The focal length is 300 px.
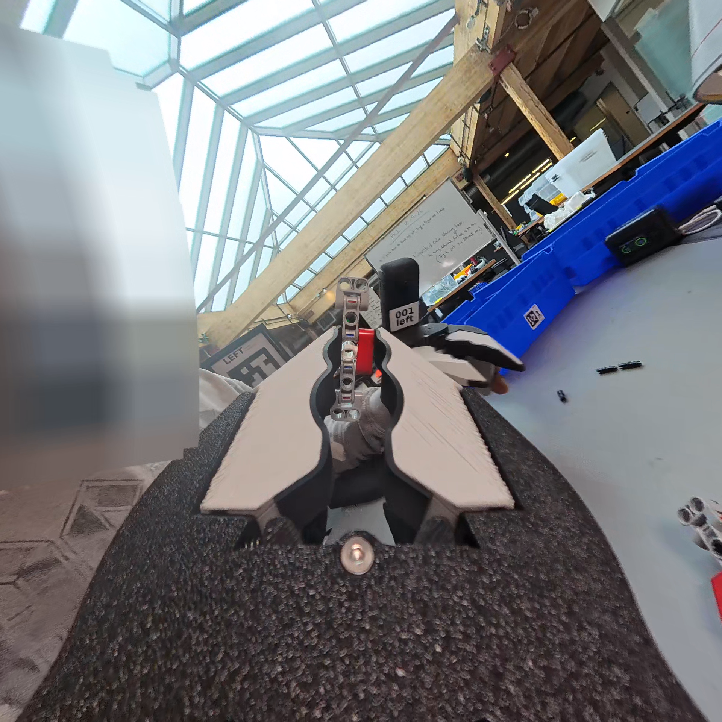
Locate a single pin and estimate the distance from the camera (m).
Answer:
(561,395), 0.304 m

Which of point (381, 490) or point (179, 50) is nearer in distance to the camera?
point (381, 490)

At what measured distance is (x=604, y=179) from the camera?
9.040 feet

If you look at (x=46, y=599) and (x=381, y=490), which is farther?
(x=381, y=490)

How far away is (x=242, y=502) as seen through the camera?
2.52 inches

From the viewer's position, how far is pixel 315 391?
95mm

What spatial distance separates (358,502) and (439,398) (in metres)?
0.369

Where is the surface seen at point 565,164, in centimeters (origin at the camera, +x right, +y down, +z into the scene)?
(243.7, -234.7, 361.9)

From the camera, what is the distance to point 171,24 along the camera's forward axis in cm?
421.9

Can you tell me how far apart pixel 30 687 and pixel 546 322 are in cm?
65.9

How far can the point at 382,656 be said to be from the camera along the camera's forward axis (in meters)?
0.041

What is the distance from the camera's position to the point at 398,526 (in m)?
0.294

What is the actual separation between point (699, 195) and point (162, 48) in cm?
671.1

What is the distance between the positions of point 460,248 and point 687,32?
179.57 inches

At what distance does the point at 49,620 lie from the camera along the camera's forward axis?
195 millimetres

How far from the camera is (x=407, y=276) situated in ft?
1.082

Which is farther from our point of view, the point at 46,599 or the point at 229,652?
the point at 46,599

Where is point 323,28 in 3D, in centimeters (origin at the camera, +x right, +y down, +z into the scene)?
(-59.1, -519.8, 473.9)
